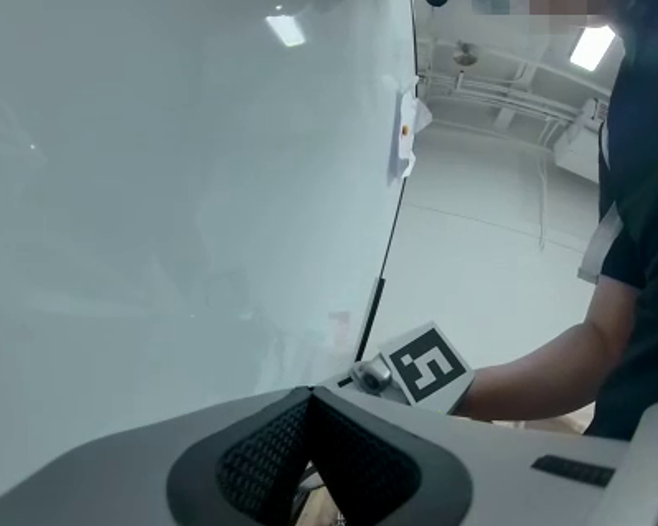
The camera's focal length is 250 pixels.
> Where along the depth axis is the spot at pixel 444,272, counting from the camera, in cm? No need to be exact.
It's about 209 cm away.
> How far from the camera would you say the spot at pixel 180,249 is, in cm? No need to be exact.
Around 9 cm.
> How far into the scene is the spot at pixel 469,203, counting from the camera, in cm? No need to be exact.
It's about 215 cm away.
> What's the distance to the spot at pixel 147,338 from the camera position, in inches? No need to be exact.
It's roughly 3 in from the lens.
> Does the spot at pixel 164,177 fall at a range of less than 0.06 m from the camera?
no
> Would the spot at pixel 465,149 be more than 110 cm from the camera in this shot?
yes
